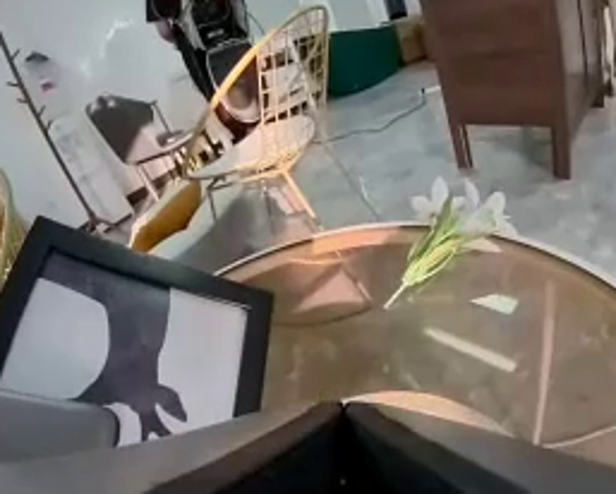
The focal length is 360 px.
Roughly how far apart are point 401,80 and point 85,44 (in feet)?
9.085

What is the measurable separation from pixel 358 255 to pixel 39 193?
2.938 m

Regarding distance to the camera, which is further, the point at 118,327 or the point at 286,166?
the point at 286,166

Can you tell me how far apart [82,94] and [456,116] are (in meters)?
2.685

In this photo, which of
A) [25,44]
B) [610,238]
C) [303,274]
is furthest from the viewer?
[25,44]

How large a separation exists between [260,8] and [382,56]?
1350 mm

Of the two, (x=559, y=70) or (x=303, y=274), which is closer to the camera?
(x=303, y=274)

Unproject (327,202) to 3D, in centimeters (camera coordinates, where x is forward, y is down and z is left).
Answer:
(158.9, -19.7, -8.4)

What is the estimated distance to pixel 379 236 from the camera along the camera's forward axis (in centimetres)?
41.7

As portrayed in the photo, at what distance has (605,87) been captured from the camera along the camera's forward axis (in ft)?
4.626

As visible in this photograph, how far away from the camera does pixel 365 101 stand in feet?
9.564

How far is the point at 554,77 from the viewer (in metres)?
0.873

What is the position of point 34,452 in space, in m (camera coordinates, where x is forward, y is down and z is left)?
(0.114, 0.079, 0.106)

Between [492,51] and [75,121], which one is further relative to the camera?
[75,121]

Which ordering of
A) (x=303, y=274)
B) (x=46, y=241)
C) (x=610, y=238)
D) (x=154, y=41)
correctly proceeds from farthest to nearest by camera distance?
(x=154, y=41)
(x=610, y=238)
(x=303, y=274)
(x=46, y=241)

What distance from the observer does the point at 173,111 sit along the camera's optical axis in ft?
9.404

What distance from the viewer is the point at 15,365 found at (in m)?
0.146

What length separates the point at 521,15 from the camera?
0.838m

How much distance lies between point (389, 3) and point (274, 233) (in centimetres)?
418.5

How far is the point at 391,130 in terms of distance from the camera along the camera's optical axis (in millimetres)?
2080

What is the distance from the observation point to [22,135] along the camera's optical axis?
227.6 cm

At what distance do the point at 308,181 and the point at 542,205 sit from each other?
3.863 feet

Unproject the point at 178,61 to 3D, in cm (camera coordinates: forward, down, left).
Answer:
(280.2, -156.4, 112.9)
